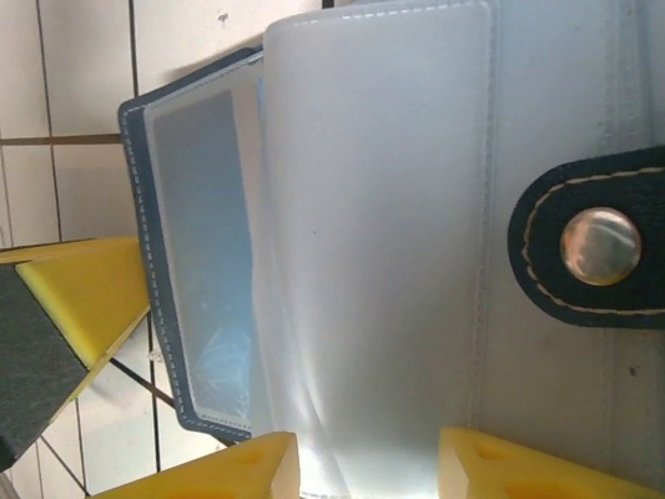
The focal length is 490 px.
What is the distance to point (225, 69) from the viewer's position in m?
0.12

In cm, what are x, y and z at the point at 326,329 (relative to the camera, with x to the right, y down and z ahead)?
(-0.1, 1.7, 10.1)

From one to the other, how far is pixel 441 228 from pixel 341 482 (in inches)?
2.41

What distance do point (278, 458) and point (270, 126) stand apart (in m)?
0.06

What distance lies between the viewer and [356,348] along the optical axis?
98 mm

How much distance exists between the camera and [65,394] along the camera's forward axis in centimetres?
14.8

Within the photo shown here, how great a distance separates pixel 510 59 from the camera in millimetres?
74

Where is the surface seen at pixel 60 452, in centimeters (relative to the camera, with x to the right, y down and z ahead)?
(-17.6, 13.2, 32.0)

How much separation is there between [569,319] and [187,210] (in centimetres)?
10.7

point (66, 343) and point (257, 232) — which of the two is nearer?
point (257, 232)

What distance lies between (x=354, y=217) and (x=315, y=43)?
1.30 inches

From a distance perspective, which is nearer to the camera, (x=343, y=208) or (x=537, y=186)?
(x=537, y=186)

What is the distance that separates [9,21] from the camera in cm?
28.2

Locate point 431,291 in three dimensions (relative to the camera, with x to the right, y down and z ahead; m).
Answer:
(0.018, 0.007, 0.087)

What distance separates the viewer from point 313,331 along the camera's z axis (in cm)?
10.3

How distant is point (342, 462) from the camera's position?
0.10 metres

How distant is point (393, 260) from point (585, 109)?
0.04 m

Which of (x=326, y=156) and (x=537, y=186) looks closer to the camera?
(x=537, y=186)

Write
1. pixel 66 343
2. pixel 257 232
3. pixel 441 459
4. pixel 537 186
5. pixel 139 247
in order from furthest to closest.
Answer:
1. pixel 139 247
2. pixel 66 343
3. pixel 257 232
4. pixel 441 459
5. pixel 537 186

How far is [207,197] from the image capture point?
13.3 centimetres

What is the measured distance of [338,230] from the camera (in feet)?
0.32

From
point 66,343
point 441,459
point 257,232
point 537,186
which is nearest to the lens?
point 537,186

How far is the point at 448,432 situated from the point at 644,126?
56 mm
